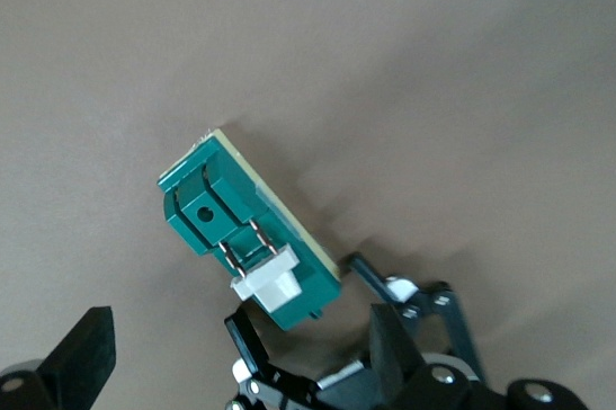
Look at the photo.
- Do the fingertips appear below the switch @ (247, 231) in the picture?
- Yes.
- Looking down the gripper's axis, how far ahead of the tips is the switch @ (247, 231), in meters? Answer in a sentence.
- The forward offset of the switch @ (247, 231) from the gripper's fingertips along the approach axis is 0.080 meters.
